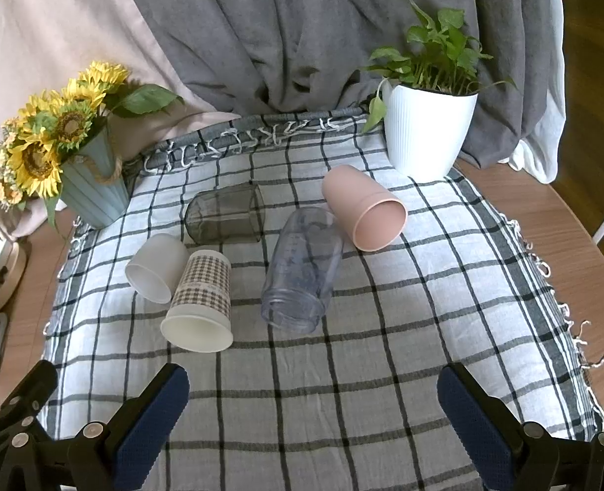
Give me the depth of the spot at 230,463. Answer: 8.7 inches
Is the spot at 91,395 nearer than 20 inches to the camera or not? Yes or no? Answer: yes
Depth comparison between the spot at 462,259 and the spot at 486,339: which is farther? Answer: the spot at 462,259
